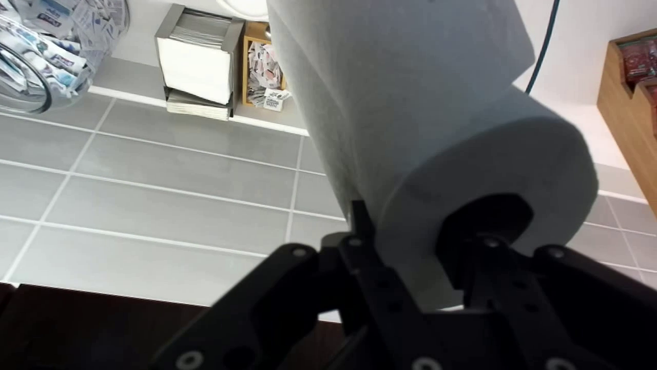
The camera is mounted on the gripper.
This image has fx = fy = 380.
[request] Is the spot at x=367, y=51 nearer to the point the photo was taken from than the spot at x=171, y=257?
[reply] Yes.
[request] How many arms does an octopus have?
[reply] Eight arms
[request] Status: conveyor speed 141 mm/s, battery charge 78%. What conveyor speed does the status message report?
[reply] The conveyor speed is 141 mm/s.
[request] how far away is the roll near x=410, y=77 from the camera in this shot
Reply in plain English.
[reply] Roughly 13.4 centimeters from the viewpoint.
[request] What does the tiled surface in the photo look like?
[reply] It is made of grey rectangular tiles with pale grout lines.
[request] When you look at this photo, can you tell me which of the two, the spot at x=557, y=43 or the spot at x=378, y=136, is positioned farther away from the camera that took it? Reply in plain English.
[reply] The spot at x=557, y=43 is further.
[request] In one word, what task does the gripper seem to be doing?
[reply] Grasping
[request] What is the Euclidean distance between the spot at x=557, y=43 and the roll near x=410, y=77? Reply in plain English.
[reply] Estimated: 77.3 centimeters.
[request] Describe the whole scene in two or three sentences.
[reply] A black gripper is at a large roll of white paper, seen at a tilted angle. Behind it are a clear container full of small packets, a dark holder with a stack of white paper, and wooden boxes with packets in them. There are grey tiles with pale grout lines as well.
